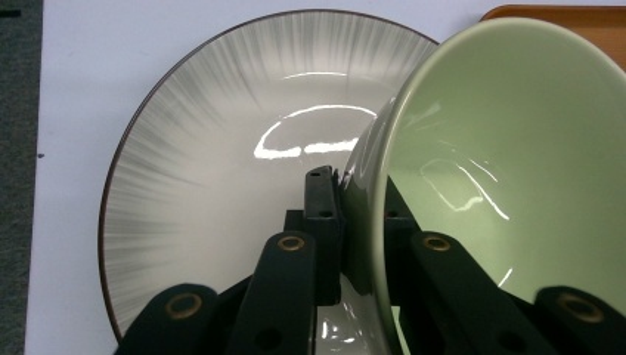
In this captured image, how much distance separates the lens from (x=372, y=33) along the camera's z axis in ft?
0.491

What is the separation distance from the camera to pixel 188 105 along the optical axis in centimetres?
13.0

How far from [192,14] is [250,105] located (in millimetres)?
60

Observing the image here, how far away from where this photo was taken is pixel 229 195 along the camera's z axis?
0.455 ft

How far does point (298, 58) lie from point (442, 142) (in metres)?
0.075

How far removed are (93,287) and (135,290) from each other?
2.9 centimetres

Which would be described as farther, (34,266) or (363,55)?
(363,55)

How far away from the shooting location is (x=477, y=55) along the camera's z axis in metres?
0.092

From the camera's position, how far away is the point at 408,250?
70 mm

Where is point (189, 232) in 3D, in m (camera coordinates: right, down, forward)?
(-0.050, 0.022, 0.130)

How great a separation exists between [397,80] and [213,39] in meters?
0.089

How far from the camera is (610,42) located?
0.698 feet

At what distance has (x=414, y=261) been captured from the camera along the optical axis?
67 millimetres

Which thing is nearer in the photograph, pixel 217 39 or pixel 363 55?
pixel 217 39

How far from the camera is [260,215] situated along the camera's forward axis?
0.140m

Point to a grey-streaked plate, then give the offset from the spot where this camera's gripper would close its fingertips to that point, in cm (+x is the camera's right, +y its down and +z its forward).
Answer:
(214, 170), offset (-5.2, -1.0, 2.5)

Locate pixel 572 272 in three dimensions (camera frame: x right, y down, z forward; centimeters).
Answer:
(8.6, 3.2, 10.6)
